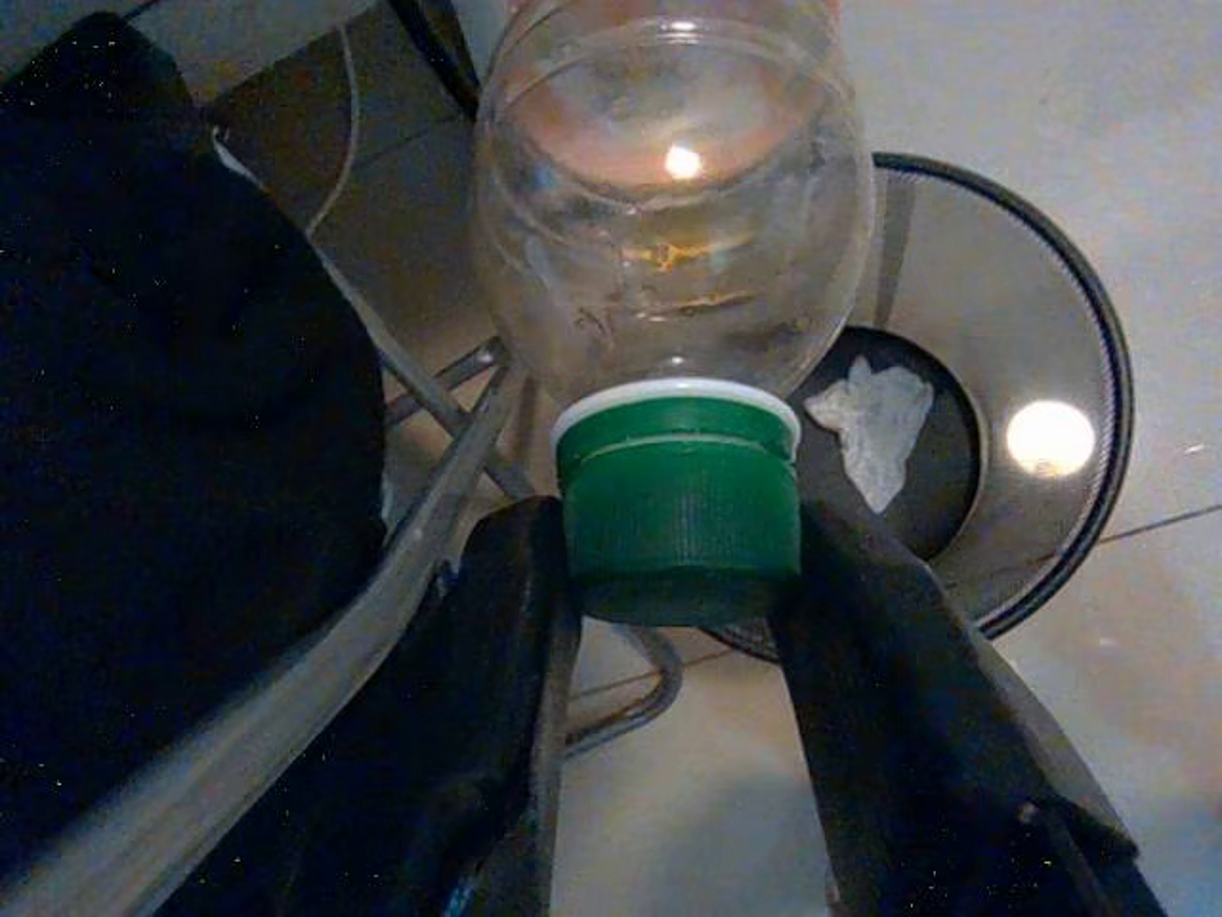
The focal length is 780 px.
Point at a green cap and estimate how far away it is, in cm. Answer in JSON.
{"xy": [676, 467], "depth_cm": 8.2}
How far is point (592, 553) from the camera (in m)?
0.083
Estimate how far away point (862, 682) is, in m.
0.070
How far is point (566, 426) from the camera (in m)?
0.095
